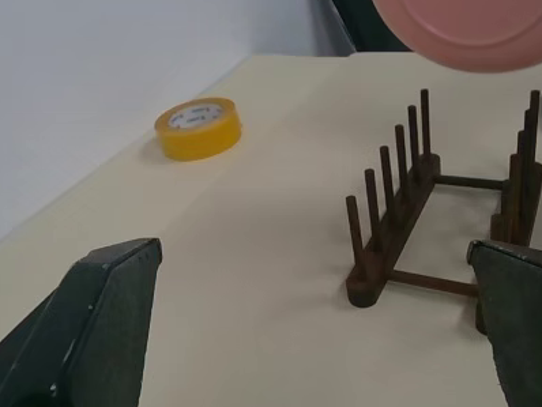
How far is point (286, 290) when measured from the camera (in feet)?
1.40

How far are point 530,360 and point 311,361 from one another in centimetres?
29.8

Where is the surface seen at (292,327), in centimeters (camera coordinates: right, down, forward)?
(1.6, 9.1, 39.4)

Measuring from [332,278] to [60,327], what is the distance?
14.64 inches

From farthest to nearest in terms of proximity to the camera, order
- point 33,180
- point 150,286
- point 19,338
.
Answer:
point 33,180
point 150,286
point 19,338

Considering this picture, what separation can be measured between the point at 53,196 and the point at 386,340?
436 millimetres

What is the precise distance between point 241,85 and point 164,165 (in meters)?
0.23

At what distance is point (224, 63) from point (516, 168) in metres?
0.58

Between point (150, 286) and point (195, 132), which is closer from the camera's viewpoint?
point (150, 286)

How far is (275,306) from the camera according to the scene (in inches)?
16.31

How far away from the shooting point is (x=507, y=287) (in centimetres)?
9.1

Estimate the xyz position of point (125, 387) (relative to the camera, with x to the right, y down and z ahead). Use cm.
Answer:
(-2.1, 2.7, 7.9)

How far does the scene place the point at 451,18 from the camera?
364mm

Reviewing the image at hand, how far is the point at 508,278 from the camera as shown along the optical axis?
0.296 feet

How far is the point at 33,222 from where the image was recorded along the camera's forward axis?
59.7 centimetres

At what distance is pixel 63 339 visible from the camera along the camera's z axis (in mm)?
64

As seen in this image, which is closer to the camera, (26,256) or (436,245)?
(436,245)

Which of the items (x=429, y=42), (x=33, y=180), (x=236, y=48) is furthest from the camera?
(x=236, y=48)

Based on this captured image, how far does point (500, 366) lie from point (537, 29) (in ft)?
1.04

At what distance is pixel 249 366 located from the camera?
37.2cm

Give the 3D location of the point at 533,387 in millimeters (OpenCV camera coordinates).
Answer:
(39, 28, 80)

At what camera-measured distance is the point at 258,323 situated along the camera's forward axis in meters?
0.41

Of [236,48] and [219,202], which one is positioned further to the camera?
[236,48]
